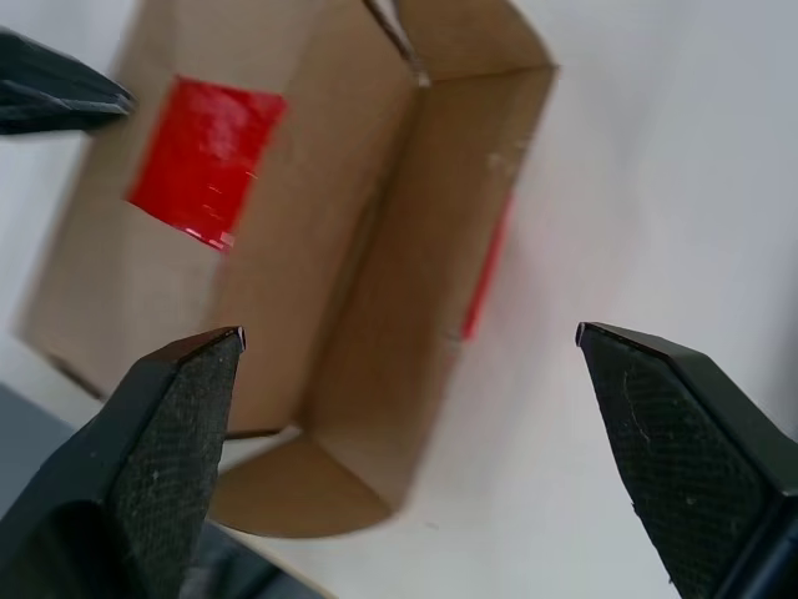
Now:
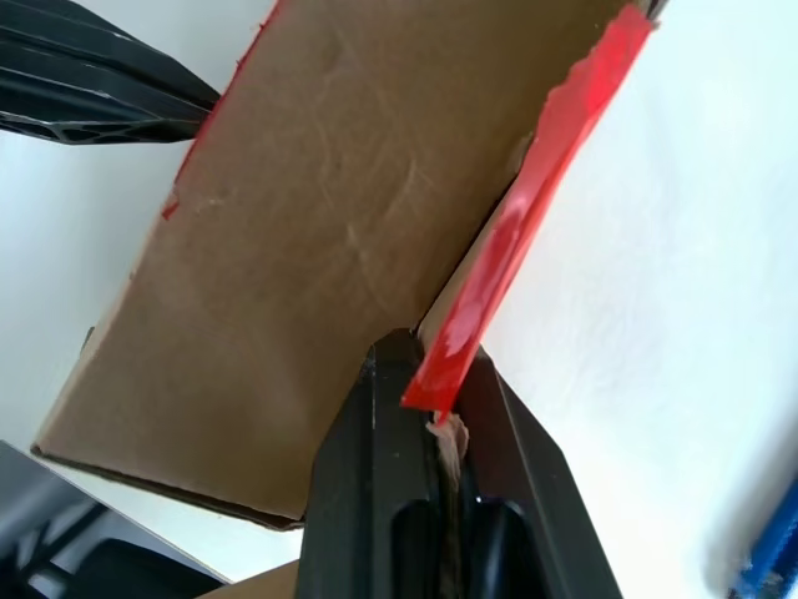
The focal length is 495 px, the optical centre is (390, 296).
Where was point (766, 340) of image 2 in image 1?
[789, 161]
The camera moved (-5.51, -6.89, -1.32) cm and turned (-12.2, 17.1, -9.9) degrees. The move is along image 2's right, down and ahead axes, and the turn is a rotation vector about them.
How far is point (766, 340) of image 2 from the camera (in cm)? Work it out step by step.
Same point in image 1: (789, 161)
Lens distortion: small
With the camera's turn undone = (789, 161) rotated by (12.2, -17.1, 9.9) degrees = (626, 128)
Disparity in y = 128 − 340 = -212 px
Pixels from centre = 128 − 296 = -168 px
Depth = (focal length × move down − pixels from centre × move ahead) / disparity = (495 × (-6.89) − (-168) × (-1.32)) / (-212) = (-3410.55 − 221.76) / (-212) = -3632.31 / (-212) = 17.1 cm
